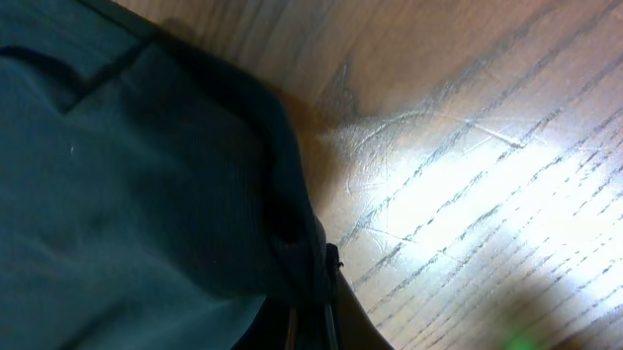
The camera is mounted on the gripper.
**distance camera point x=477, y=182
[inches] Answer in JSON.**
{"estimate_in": 5}

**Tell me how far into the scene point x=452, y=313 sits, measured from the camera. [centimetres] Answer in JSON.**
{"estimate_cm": 17}

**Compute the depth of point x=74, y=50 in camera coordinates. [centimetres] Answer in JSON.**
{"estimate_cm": 15}

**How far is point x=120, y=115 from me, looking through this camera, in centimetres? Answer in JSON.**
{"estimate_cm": 15}

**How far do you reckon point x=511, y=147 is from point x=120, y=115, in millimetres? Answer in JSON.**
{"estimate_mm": 176}

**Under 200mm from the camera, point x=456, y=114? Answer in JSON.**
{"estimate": true}

